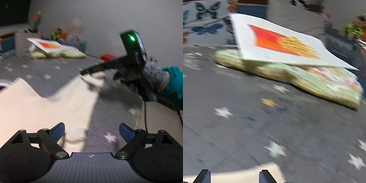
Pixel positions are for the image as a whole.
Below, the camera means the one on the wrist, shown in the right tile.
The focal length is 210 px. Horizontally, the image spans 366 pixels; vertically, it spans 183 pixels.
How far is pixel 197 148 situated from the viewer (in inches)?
8.66

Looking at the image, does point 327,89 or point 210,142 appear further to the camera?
point 327,89

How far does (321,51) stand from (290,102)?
0.304m

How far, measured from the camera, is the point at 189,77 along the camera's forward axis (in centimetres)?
38.9

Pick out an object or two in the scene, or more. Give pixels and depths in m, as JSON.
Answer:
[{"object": "grey star-printed desk", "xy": [234, 126], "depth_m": 0.269}, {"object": "butterfly-print sofa", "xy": [201, 25], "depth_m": 1.735}, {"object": "folded patterned cloth", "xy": [313, 78], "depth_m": 0.410}]

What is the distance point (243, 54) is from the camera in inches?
16.39

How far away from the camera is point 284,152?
0.785ft

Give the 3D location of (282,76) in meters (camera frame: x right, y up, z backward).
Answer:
(0.016, 0.029, -0.415)

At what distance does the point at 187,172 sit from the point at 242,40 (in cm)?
33.5

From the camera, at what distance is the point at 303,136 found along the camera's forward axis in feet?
0.895

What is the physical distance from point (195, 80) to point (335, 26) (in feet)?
7.467

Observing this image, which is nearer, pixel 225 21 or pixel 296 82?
pixel 296 82

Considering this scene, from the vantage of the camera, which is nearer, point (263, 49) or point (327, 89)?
point (327, 89)

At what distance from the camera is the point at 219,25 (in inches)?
70.29

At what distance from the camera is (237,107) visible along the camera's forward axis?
312mm

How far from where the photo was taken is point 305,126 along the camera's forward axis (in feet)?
0.968

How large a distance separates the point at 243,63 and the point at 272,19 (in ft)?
5.362

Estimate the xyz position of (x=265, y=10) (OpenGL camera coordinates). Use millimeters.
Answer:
(-62, 833, -2034)
